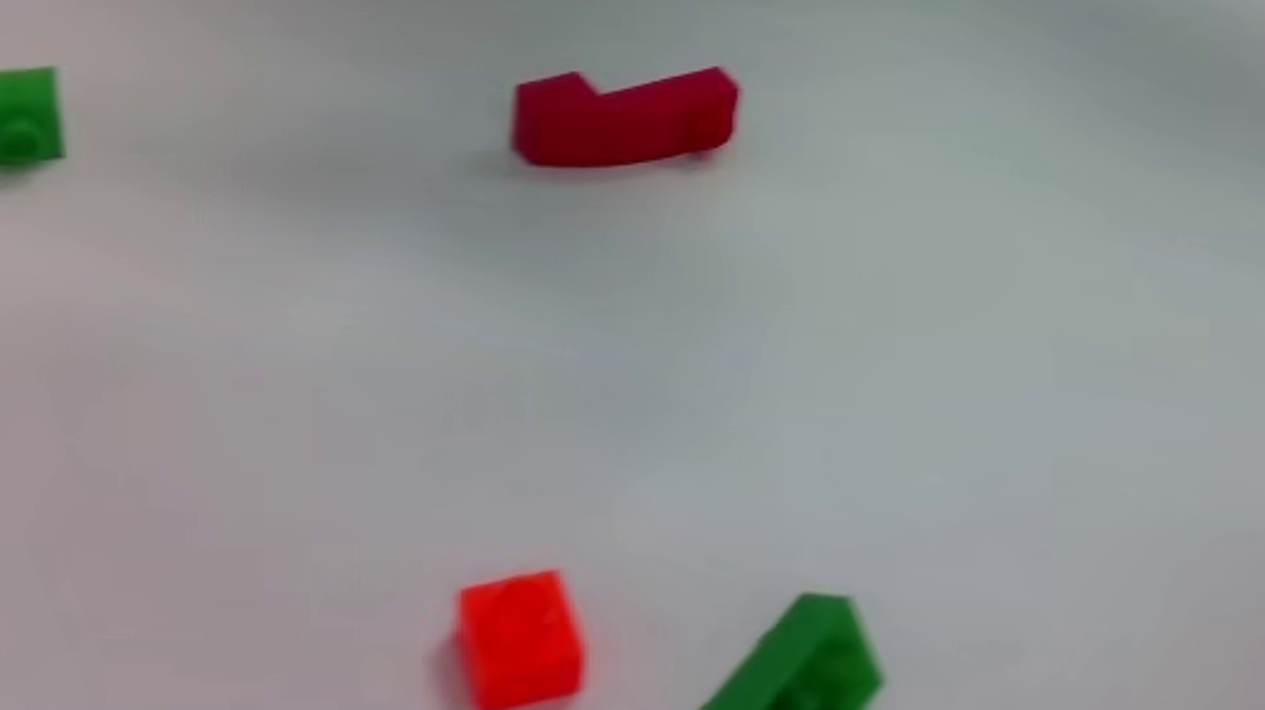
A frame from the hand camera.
Prompt: With the origin at the red block at pixel (521, 644) and x increasing to the right in the image, is the green block at pixel (6, 122)'s x coordinate negative or positive?
Response: Negative.

Prompt: A graduated filter darkens the photo progressively toward its top edge. Which of the red block at pixel (521, 644) or the green block at pixel (6, 122) gets darkened more?
Response: The green block.

Prompt: If the green block at pixel (6, 122)'s image x-coordinate (increasing rightward) were mistakenly reported using the red block at pixel (521, 644)'s, would the value be too small or too large?
Response: Too large.

Prompt: After turning the picture upside down, would the red block at pixel (521, 644) end up nearer the bottom edge than the green block at pixel (6, 122)?
Response: No.

